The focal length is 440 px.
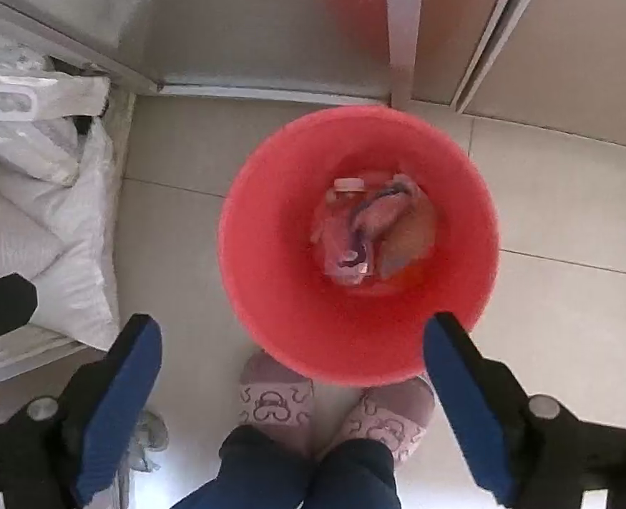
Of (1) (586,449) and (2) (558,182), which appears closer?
(1) (586,449)

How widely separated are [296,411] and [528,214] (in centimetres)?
37.1

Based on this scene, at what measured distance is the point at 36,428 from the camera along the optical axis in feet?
0.214

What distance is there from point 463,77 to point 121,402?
13.36 inches

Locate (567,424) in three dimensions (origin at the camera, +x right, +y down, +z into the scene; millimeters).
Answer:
(49, 34, 69)

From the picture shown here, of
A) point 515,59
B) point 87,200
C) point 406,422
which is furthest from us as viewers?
point 406,422

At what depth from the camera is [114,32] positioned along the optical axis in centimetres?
29.9

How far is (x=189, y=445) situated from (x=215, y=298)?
241mm

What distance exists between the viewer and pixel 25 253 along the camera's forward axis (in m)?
0.404

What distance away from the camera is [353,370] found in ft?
1.097

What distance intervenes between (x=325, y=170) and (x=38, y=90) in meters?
0.304

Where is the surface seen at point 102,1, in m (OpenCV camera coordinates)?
(-0.146, -0.171, 0.238)

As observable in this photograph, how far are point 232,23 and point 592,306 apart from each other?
512 millimetres

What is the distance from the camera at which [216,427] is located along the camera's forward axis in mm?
581

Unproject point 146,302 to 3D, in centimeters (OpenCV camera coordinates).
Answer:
(-23.1, 7.1, 57.6)

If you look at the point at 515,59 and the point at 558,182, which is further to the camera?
the point at 558,182

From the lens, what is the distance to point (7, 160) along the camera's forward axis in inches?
15.01

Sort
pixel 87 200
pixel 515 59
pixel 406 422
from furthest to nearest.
1. pixel 406 422
2. pixel 87 200
3. pixel 515 59

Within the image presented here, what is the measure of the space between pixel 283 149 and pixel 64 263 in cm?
30.9

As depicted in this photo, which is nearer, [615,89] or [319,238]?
[615,89]

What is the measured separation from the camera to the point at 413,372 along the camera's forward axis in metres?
0.311

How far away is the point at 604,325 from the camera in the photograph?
469 mm

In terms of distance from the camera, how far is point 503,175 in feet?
1.556
